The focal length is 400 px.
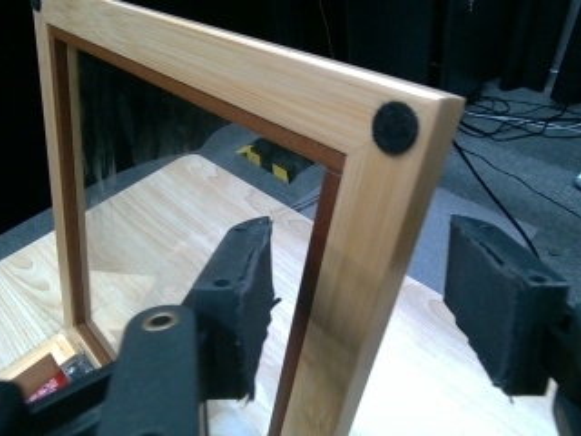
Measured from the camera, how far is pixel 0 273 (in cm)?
46.8

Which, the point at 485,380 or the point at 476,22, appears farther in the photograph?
the point at 476,22

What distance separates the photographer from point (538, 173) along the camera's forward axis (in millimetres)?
1363

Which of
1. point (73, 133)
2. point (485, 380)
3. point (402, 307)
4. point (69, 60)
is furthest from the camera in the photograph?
point (402, 307)

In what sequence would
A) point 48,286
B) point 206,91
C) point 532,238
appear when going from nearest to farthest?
1. point 206,91
2. point 48,286
3. point 532,238

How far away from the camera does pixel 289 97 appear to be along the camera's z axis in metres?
0.083

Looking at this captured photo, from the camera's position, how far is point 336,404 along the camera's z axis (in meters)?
0.095

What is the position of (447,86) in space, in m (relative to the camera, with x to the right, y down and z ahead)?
(0.606, -0.508, 1.469)

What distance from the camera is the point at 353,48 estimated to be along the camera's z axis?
56.98 inches

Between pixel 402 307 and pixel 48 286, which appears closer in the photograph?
pixel 402 307

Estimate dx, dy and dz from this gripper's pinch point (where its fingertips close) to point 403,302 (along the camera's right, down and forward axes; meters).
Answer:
(0.086, 0.072, 0.247)

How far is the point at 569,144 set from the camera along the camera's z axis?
57.08 inches

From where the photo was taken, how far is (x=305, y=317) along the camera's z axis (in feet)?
0.309

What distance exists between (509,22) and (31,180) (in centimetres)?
195.0

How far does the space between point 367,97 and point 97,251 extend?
22.0 cm

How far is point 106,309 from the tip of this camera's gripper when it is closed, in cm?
20.9

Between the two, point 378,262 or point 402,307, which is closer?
point 378,262

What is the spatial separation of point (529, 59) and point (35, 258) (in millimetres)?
1996

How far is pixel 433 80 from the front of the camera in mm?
1448

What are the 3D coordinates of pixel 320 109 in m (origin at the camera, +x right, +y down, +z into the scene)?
(0.006, -0.022, 0.078)

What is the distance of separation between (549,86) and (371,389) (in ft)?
6.504

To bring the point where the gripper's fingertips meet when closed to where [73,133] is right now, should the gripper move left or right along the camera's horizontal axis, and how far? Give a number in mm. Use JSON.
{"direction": "left", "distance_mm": 135}

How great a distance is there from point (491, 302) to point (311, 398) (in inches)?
2.04

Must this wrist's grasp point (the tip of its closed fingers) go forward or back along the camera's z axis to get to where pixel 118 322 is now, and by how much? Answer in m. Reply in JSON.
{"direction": "forward", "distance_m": 0.140}

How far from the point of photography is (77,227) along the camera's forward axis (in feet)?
0.826

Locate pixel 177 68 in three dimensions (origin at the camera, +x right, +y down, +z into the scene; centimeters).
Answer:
(-3.2, -4.3, 11.5)

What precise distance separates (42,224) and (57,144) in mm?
1378
